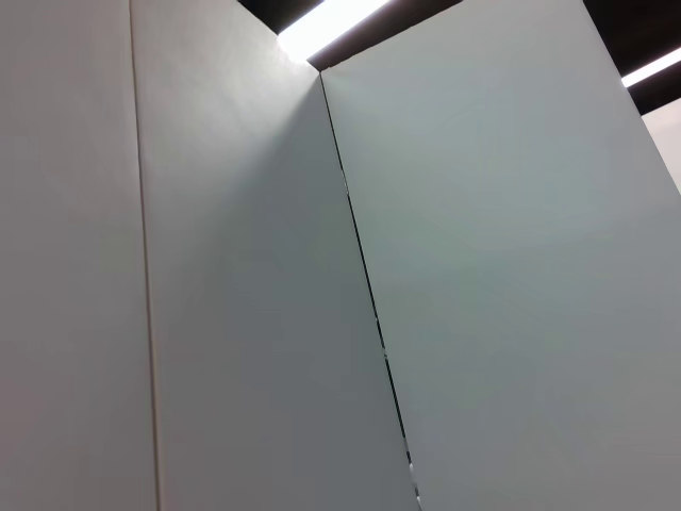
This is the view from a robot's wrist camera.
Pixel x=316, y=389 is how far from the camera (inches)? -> about 27.6 in
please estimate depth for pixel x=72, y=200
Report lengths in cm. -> about 50.9 cm
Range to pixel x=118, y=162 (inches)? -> about 22.5 in
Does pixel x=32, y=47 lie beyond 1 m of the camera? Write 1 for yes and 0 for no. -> 0
